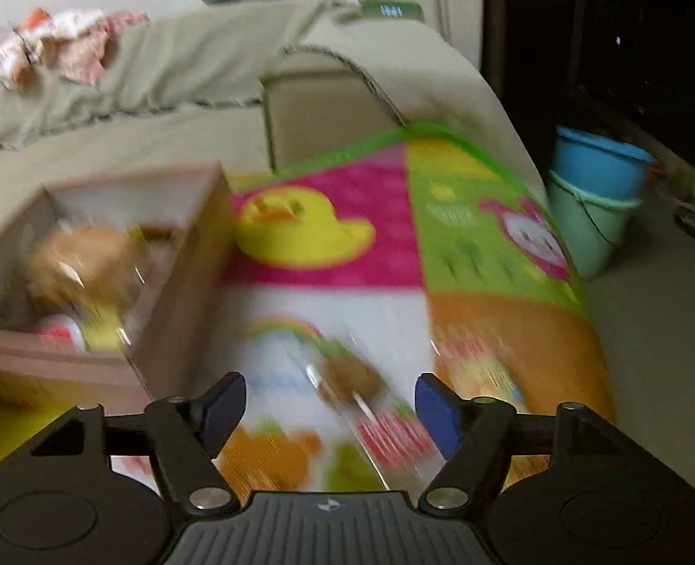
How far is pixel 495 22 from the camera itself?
1.930ft

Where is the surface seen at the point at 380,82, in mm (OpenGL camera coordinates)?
(36, 204, -375)

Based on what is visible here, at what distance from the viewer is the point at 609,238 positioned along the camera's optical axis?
3.283 feet

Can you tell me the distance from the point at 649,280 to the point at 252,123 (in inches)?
52.57

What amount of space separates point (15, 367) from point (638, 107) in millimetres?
3117

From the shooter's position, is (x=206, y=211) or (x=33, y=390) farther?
(x=206, y=211)

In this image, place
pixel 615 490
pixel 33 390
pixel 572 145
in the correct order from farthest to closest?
pixel 572 145 > pixel 33 390 > pixel 615 490

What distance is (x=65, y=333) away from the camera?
0.744ft

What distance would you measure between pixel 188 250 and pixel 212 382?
0.080 m

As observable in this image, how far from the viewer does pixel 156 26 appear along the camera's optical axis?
83.3cm

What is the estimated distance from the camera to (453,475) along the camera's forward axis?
6.4cm

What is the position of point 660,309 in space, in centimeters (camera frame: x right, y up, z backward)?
(102.3, -8.4, -101.6)

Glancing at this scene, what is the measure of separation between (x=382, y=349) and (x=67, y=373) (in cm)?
18.1

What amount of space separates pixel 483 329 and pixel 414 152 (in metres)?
0.240

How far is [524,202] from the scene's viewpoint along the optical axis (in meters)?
0.405

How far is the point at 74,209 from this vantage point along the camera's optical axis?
0.319 m

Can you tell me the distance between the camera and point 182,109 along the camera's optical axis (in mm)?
884

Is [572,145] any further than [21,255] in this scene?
Yes

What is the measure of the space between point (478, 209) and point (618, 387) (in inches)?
31.35

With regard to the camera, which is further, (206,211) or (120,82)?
(120,82)

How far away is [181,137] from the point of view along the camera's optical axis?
0.734 meters

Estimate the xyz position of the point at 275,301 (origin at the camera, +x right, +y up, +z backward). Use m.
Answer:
(-0.050, -0.013, -0.278)

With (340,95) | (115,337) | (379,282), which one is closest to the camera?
(115,337)
